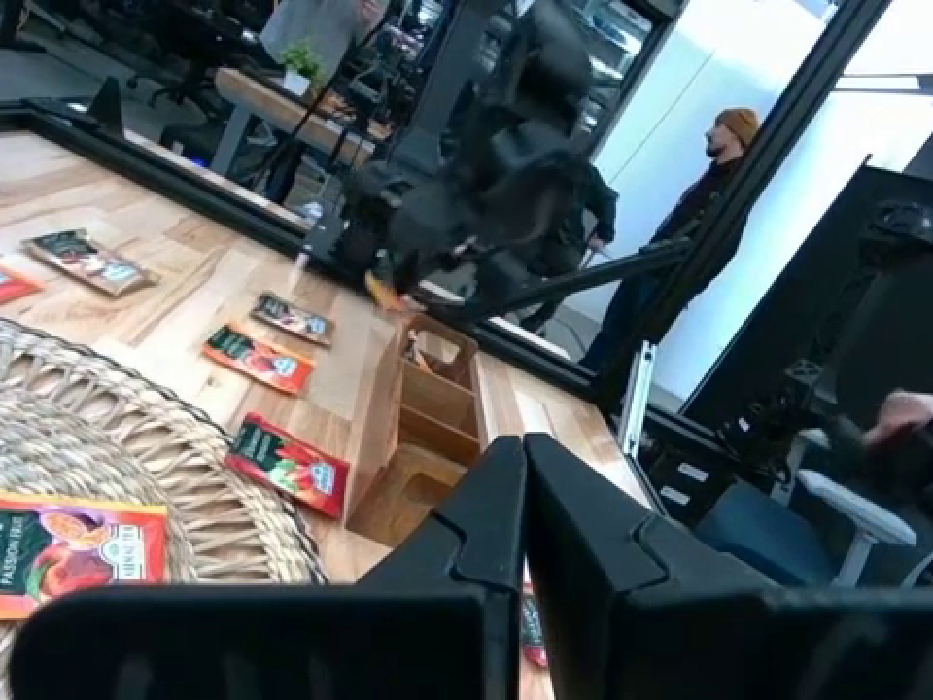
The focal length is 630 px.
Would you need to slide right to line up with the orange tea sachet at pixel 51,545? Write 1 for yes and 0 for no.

0

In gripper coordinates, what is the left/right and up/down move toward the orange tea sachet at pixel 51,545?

0.178 m left / 0.102 m down.

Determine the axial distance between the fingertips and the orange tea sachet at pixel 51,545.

0.112 m.

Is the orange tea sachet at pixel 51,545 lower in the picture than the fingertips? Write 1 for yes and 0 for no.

1.

